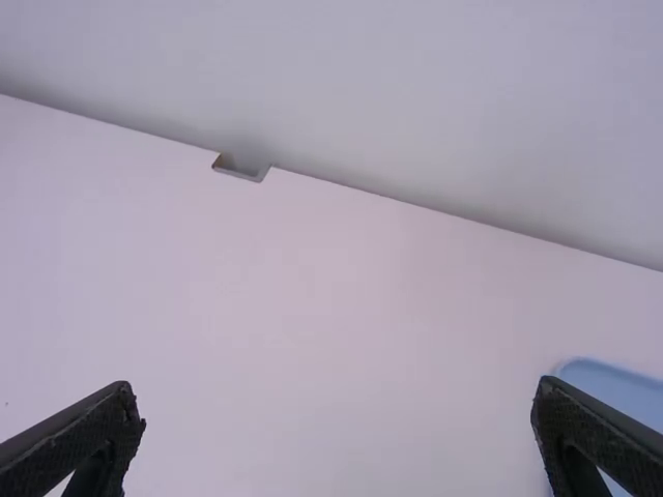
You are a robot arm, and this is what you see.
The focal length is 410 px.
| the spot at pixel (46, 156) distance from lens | 0.47 m. |
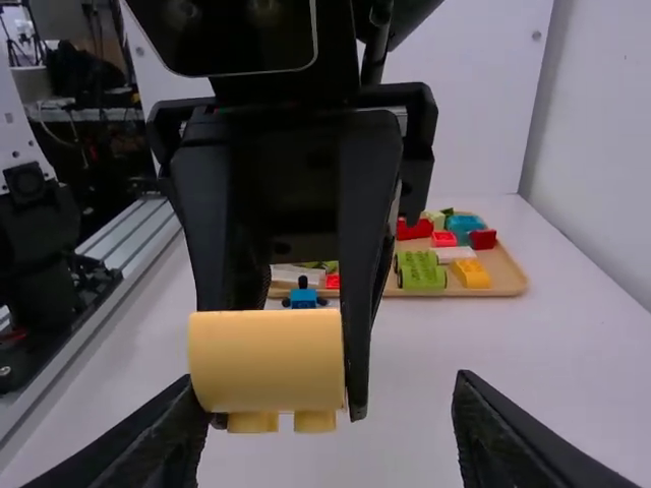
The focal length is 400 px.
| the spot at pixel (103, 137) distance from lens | 1.70 m. |
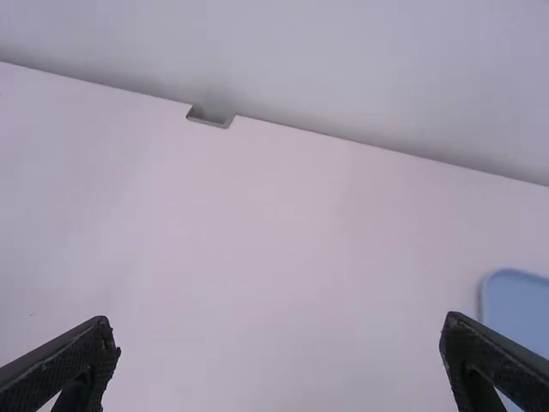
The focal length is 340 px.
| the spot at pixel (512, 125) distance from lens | 0.40 m. |
